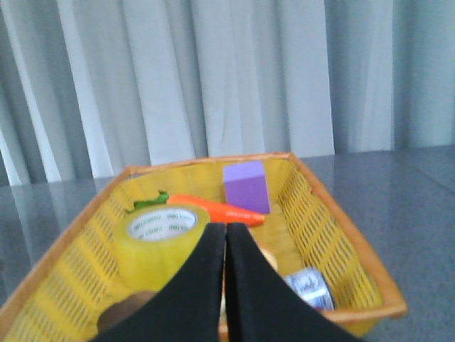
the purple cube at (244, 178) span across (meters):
0.06
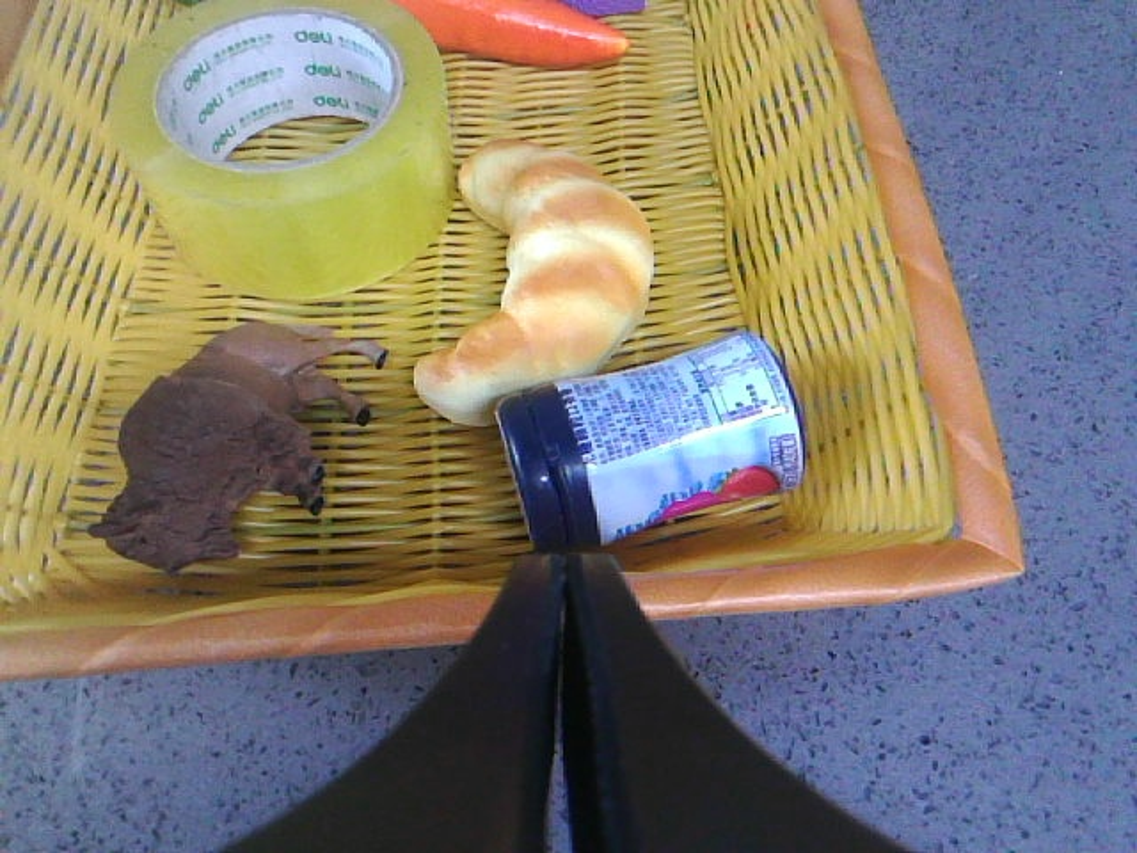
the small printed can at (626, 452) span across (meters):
0.04
